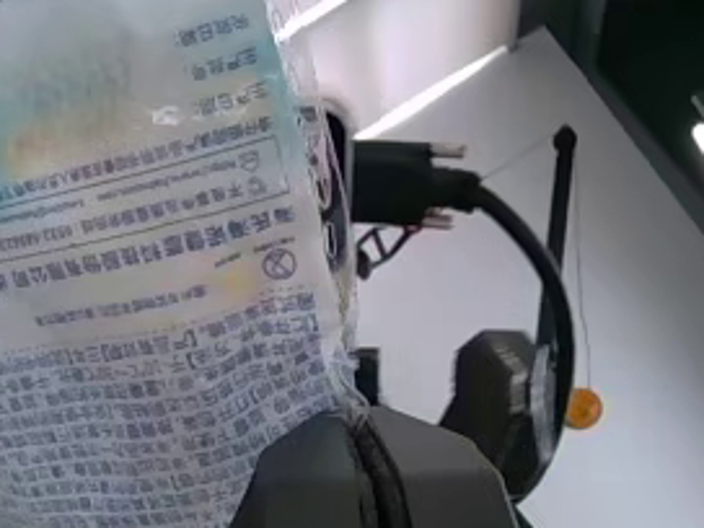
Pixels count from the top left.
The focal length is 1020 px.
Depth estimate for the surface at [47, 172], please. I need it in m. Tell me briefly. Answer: Somewhere near 0.102 m.
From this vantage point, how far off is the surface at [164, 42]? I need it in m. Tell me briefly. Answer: It's roughly 0.098 m from the lens.
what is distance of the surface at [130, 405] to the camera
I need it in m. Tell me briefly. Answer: About 0.109 m.
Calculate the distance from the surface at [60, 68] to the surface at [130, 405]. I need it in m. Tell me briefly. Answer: Looks like 0.036 m.
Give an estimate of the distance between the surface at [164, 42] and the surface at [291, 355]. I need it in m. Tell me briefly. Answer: My estimate is 0.033 m.
